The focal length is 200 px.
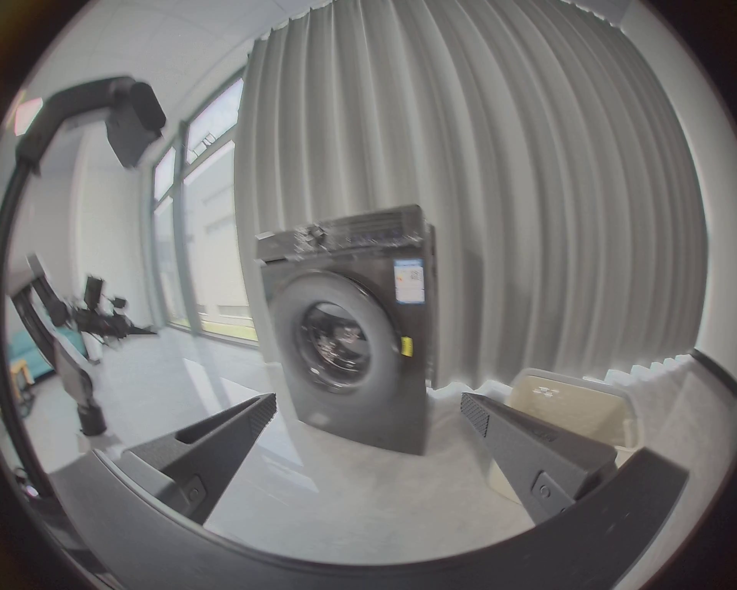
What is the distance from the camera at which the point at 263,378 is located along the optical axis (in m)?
1.217

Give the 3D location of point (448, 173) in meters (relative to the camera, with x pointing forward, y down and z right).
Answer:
(0.767, -0.538, 0.356)

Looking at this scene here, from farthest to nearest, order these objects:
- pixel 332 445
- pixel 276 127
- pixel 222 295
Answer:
pixel 222 295, pixel 276 127, pixel 332 445

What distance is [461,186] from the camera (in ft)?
2.523

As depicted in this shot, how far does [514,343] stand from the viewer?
810mm

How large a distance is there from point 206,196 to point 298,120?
153.2 centimetres

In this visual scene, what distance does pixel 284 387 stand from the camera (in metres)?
1.120

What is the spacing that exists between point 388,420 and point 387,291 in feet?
1.464

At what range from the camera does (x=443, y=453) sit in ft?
1.981

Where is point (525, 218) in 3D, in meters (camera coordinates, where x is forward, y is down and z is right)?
(0.682, -0.322, 0.669)

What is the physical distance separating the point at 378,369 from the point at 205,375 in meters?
1.503

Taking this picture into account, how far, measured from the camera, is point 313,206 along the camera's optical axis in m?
0.981

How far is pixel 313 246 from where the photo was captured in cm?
54.8

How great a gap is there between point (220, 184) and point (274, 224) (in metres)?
1.161

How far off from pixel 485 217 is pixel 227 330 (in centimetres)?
257.7

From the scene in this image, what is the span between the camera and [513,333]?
0.813 metres

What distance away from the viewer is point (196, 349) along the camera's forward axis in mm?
1683

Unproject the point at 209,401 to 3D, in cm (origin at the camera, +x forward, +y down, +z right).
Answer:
(92.7, 66.3, -97.9)

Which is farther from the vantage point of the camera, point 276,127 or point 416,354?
point 276,127

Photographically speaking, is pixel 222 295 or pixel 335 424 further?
pixel 222 295

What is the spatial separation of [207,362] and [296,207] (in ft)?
5.109

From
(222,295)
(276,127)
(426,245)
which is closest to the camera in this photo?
(426,245)

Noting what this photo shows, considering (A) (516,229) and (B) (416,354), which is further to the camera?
(A) (516,229)
